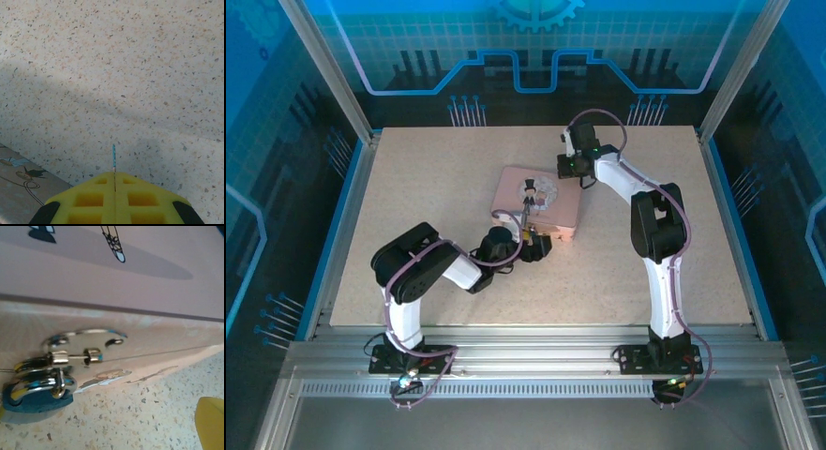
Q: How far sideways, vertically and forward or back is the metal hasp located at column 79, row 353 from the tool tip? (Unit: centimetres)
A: 0.5 cm to the left / 3.1 cm up / 0.7 cm back.
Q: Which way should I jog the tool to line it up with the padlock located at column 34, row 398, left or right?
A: Left.
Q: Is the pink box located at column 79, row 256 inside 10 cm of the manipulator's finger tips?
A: Yes.
